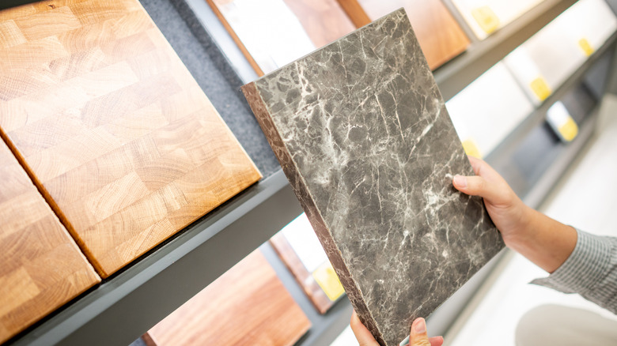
Prompt: Point (435,250) vs the yellow price tag seen at (328,281): is the first one farther from the camera? Write 1 for yes and 0 for no.
Response: 0

Prompt: What's the distance from my viewpoint to the shirt cuff?
Response: roughly 55.7 cm

Prompt: Need depth of point (90,103) from the camera.
Response: roughly 38.8 cm

Prompt: Checking: how far is the yellow price tag seen at (328,281) from point (90,103)?
Response: roughly 36.9 cm

